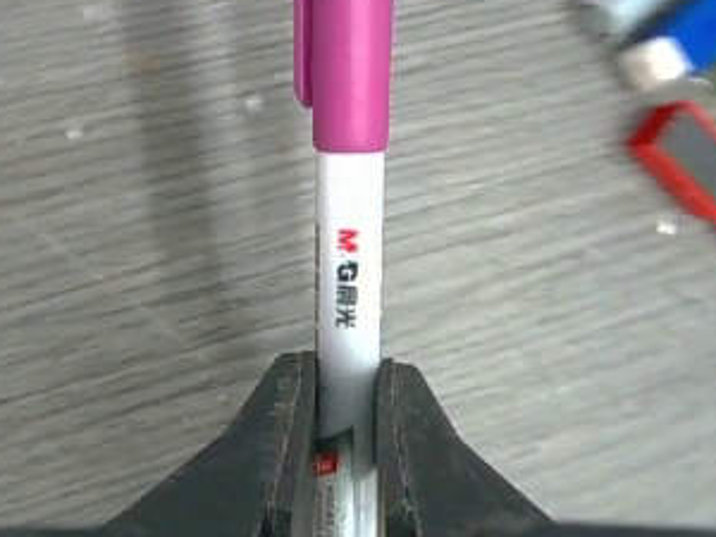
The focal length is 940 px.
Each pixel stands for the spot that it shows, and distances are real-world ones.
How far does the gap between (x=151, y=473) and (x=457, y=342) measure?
68 millimetres

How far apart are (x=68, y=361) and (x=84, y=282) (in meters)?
0.01

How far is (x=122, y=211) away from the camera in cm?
17.8

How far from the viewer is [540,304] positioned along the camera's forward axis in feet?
0.66

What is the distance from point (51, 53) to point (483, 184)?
0.09 metres

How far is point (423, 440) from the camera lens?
0.11m

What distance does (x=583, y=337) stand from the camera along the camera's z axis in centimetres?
20.5

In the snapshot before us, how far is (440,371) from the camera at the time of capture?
0.20m

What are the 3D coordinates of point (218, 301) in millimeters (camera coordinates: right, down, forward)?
(-27, 7, 184)

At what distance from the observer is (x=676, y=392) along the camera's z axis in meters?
0.21

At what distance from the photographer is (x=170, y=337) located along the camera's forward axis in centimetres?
18.2

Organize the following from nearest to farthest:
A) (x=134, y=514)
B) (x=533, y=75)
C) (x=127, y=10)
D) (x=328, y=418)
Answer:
(x=134, y=514), (x=328, y=418), (x=127, y=10), (x=533, y=75)

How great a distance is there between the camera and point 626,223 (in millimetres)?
205

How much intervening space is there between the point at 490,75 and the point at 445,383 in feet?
0.21

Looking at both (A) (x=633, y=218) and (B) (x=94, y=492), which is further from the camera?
(A) (x=633, y=218)

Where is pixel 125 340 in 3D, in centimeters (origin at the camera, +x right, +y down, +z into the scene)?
(-4.5, 1.4, 18.0)

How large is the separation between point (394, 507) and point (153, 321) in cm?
10.2

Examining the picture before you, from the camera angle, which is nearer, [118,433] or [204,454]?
[204,454]

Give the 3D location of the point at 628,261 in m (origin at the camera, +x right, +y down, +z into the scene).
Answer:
(0.060, -0.002, 0.206)

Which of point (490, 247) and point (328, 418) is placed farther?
point (490, 247)

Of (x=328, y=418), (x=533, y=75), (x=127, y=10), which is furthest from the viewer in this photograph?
(x=533, y=75)

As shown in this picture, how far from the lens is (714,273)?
21.2cm

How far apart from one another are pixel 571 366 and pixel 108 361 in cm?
9.8
